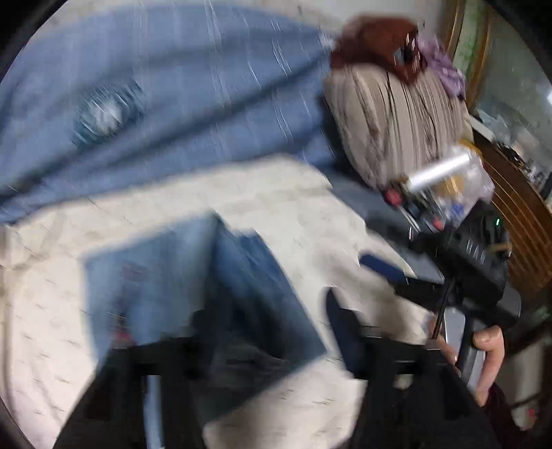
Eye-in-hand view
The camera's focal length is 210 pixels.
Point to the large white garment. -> There isn't a large white garment in this view.
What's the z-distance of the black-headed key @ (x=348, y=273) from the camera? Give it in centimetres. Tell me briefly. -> I can't see the black-headed key here.
